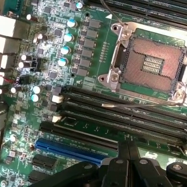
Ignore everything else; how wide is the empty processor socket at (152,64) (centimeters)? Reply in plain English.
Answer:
Edge to edge, the empty processor socket at (152,64) spans 5.7 centimeters.
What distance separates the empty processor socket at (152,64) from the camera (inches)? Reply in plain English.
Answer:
In this image, the depth of the empty processor socket at (152,64) is roughly 7.9 inches.
